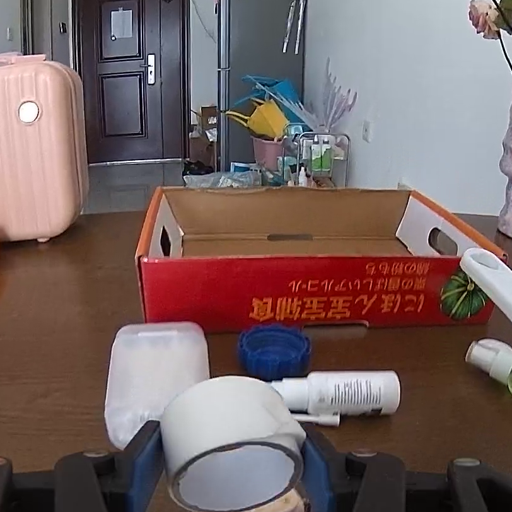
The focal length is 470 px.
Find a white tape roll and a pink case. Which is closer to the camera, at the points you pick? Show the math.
White tape roll: at (232, 441), depth ≈ 12.3 cm
Pink case: at (19, 174), depth ≈ 53.1 cm
Comparison: 12.3 < 53.1
Answer: white tape roll
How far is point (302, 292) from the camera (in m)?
0.383
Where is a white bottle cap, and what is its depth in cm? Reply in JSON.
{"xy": [492, 355], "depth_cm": 33.1}
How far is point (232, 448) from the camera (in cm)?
12.3
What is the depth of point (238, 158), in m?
3.072
